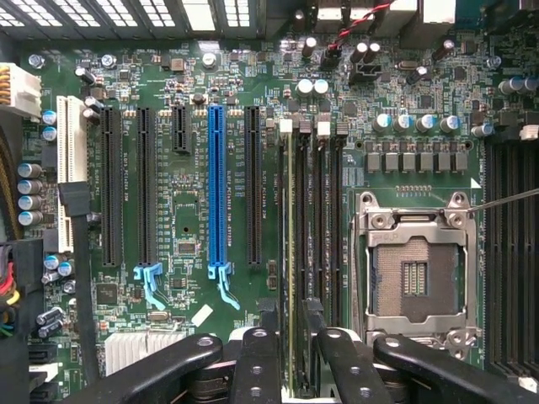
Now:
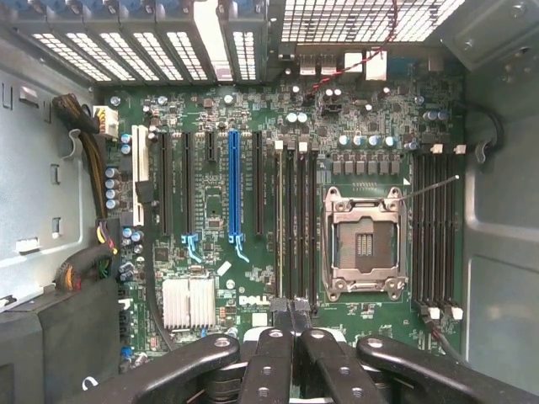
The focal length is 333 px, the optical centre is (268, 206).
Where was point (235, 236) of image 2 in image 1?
[218, 269]
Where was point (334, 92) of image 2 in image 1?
[370, 47]
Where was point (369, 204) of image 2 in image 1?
[421, 217]
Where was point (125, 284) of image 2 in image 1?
[51, 340]
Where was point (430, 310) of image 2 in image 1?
[521, 380]
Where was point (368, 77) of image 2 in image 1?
[426, 19]
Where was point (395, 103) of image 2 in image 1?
[457, 68]
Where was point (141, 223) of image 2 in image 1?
[71, 248]
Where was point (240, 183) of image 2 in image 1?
[226, 186]
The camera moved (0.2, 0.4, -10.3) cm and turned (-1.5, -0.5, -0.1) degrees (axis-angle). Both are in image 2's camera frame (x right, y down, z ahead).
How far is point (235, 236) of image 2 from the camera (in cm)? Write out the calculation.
Match in image 1: (218, 269)
Lens distortion: small
With the camera's turn undone = (218, 269) rotated by (1.5, 0.5, 0.1) degrees = (221, 260)
Parallax in y = 260 − 236 = 24 px
Pixels from centre = 260 − 206 = 54 px
Depth = (focal length × move down − pixels from centre × move ahead) / parallax = (333 × 0.4 − 54 × (-10.3)) / 24 = (133.2 − (-556.2)) / 24 = 689.4 / 24 = 28.7 cm
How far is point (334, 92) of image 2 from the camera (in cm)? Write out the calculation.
Match in image 1: (370, 47)
Lens distortion: small
With the camera's turn undone = (370, 47) rotated by (1.5, 0.5, 0.1) degrees = (375, 36)
Parallax in y = 36 − 92 = -56 px
Pixels from centre = 36 − 206 = -170 px
Depth = (focal length × move down − pixels from centre × move ahead) / parallax = (333 × 0.4 − (-170) × (-10.3)) / (-56) = (133.2 − 1751) / (-56) = -1617.8 / (-56) = 28.9 cm
